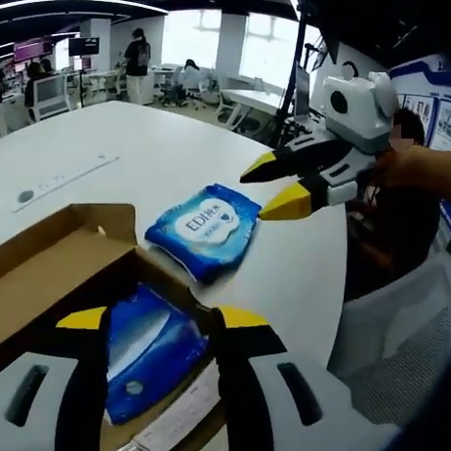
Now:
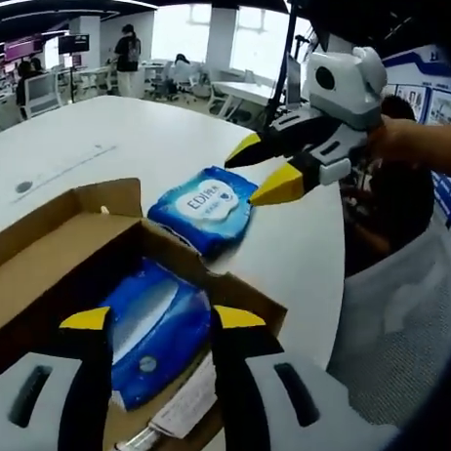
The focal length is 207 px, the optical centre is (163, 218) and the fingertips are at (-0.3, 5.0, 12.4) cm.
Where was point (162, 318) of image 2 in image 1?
[150, 346]
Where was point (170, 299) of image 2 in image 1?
[160, 326]
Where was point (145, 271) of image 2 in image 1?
[139, 297]
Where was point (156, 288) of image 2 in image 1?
[148, 315]
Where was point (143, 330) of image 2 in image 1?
[132, 356]
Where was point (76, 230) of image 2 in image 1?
[74, 248]
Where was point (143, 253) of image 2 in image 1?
[137, 279]
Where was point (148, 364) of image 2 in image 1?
[134, 388]
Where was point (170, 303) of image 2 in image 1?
[160, 330]
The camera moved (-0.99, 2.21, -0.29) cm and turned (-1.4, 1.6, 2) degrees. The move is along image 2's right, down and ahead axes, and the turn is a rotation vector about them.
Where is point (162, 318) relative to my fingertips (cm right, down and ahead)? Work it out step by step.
Same point in image 1: (150, 346)
Lens distortion: too large to triangulate
Estimated depth: about 15.5 cm
Right of the camera: about -0.1 cm
Down from the camera: about 8.2 cm
Offset = (right, down, depth) - fingertips = (-0.1, 8.2, 15.5) - (-0.3, 5.0, 12.4) = (0.2, 3.2, 3.1) cm
If I closed now, would that point be between the fingertips? no
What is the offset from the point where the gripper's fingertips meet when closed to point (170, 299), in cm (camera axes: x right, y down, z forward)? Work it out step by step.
Same point in image 1: (160, 326)
Lens distortion: too large to triangulate
Estimated depth: about 17.0 cm
Right of the camera: about 0.6 cm
Down from the camera: about 7.0 cm
Offset = (right, down, depth) - fingertips = (0.6, 7.0, 17.0) - (-0.3, 5.0, 12.4) = (0.9, 2.0, 4.6) cm
If I closed now, would that point be between the fingertips? no
